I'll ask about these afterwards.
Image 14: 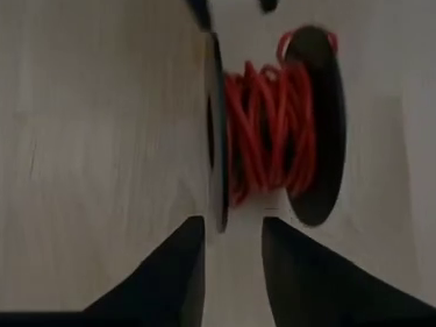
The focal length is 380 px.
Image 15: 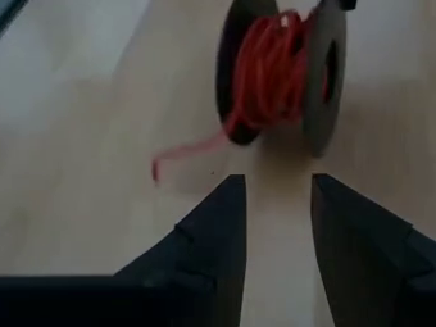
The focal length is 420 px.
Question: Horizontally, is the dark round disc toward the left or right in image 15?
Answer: right

